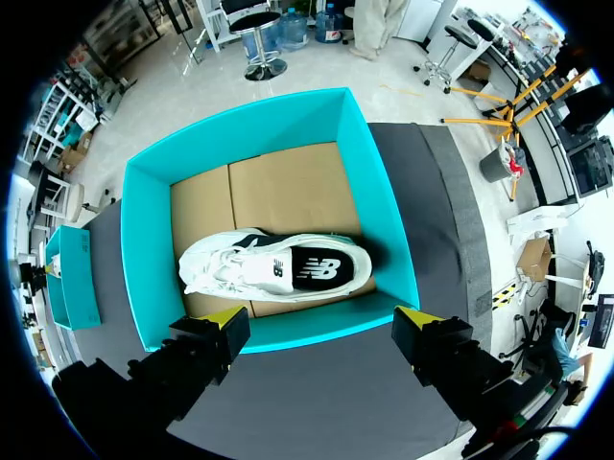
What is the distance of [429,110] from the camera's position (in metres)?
1.292

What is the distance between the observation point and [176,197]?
0.324m

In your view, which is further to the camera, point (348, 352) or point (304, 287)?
point (348, 352)

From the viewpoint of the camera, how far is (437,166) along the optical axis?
14.52 inches

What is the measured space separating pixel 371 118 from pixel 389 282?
1.371 m

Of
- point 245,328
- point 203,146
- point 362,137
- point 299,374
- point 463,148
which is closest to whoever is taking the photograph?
point 245,328

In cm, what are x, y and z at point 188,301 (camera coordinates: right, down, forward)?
(-25.2, 12.4, 30.6)

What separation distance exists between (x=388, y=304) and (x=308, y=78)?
1.755 metres

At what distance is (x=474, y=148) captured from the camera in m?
1.246

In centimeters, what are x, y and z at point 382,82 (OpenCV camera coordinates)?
(51.8, -132.1, 131.4)

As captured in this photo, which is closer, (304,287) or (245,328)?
(245,328)

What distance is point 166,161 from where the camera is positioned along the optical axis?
0.812ft

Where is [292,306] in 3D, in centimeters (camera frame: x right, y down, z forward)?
(-4.9, 11.5, 31.4)

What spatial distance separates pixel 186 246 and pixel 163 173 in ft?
0.483

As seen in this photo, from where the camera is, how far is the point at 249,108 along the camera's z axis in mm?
214

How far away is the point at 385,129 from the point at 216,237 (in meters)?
0.382

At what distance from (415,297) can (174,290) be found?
0.385 m

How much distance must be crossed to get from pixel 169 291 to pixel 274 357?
22.4 cm

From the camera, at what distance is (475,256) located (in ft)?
1.149

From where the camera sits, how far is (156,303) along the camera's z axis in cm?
22.9

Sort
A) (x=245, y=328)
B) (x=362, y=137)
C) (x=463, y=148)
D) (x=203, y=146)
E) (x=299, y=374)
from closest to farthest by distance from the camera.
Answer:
(x=245, y=328) → (x=362, y=137) → (x=203, y=146) → (x=299, y=374) → (x=463, y=148)

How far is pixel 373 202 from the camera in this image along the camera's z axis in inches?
10.04

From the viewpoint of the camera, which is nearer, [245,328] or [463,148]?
[245,328]
